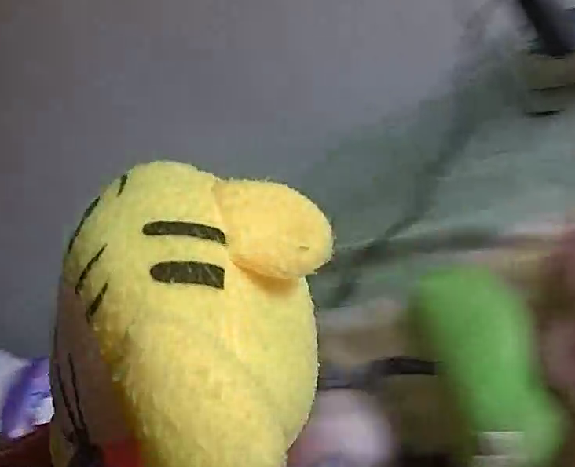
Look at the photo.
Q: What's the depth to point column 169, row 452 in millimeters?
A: about 104 mm
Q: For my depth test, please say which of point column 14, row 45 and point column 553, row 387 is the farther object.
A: point column 14, row 45
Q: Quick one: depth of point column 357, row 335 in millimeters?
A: about 451 mm
